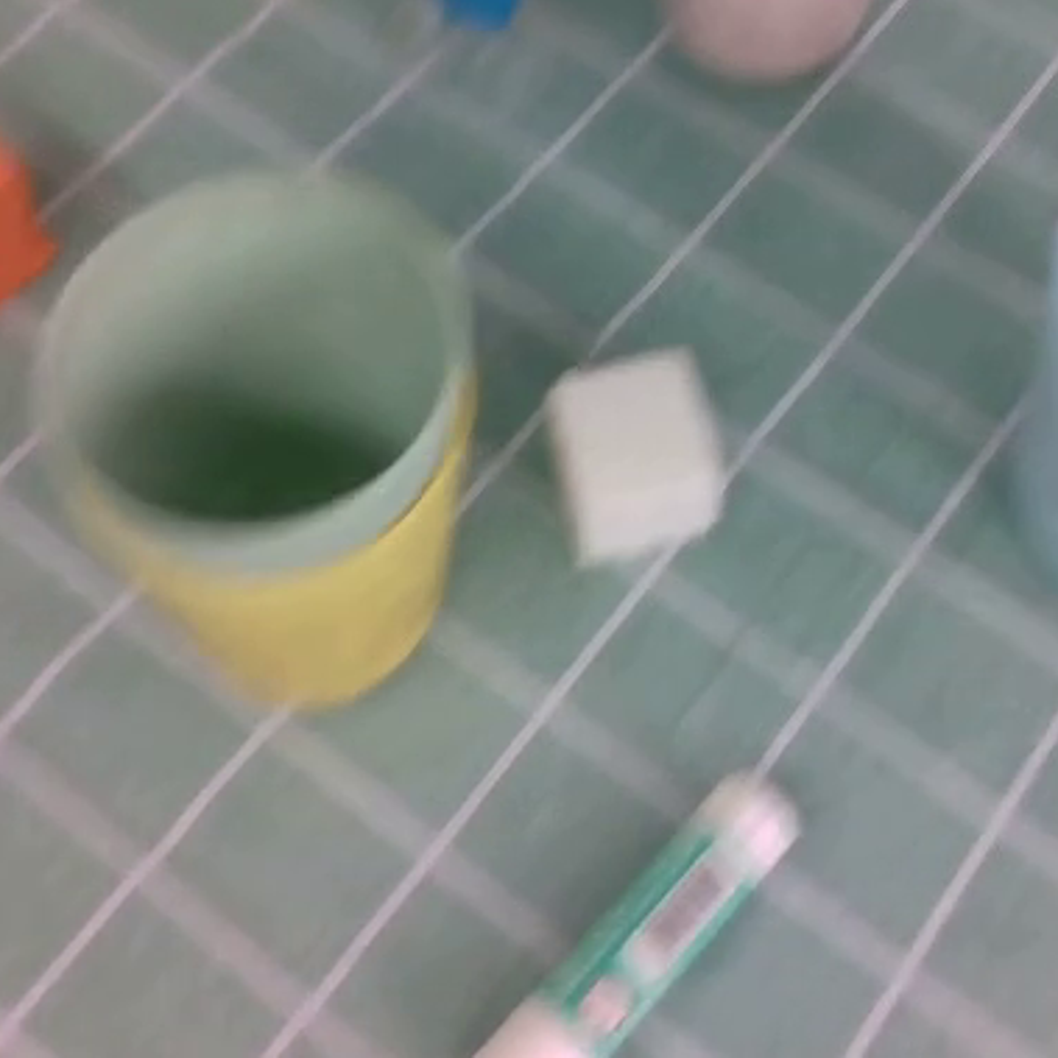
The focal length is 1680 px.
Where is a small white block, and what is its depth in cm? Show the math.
Position in the image: (635, 453)
Endpoints: (614, 363), (660, 547)
Apparent span = sqrt((660 - 614)^2 + (547 - 363)^2) = 190 px
Real span ≈ 5.0 cm
Depth = focal length * real span / apparent span = 1680 * 5.0 / 190 = 44.2 cm
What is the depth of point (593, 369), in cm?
47.8
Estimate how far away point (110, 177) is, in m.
0.51
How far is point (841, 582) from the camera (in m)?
0.45
